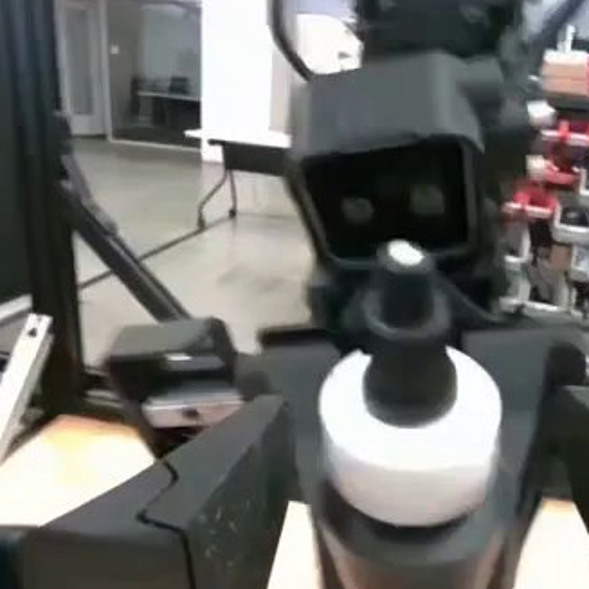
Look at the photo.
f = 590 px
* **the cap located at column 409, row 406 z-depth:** 0.09 m
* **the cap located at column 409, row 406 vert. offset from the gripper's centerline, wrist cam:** Up 0.01 m
